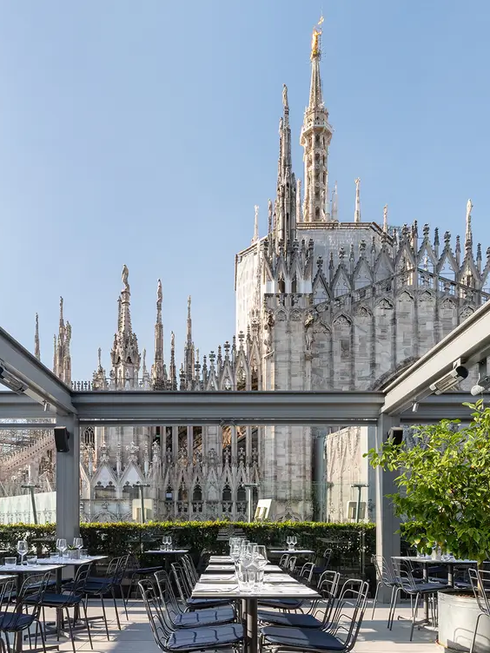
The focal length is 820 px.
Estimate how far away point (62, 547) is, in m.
9.312
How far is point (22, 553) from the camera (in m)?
8.141
